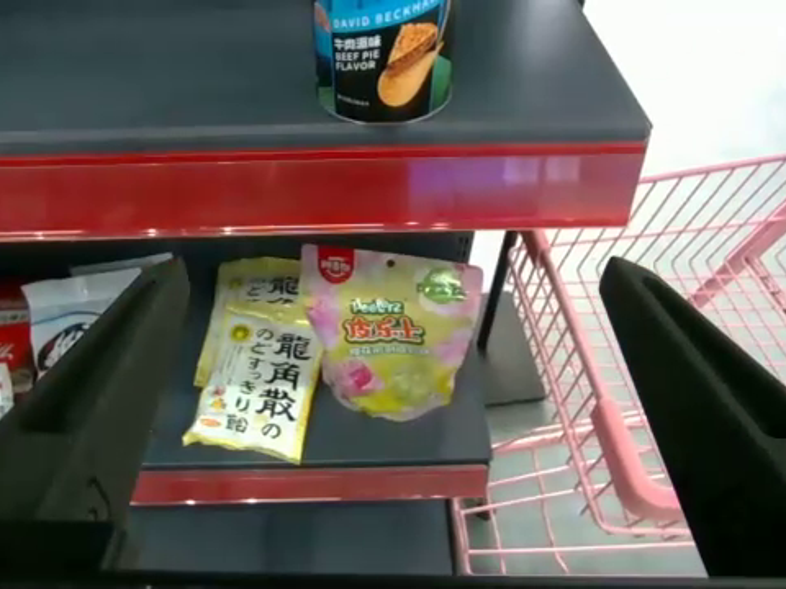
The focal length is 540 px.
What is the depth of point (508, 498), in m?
1.036
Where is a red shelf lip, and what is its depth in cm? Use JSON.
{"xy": [382, 483], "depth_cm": 60.0}
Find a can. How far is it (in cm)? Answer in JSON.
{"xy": [382, 38], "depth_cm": 22.4}
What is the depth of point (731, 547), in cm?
8.1
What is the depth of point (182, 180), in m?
0.274
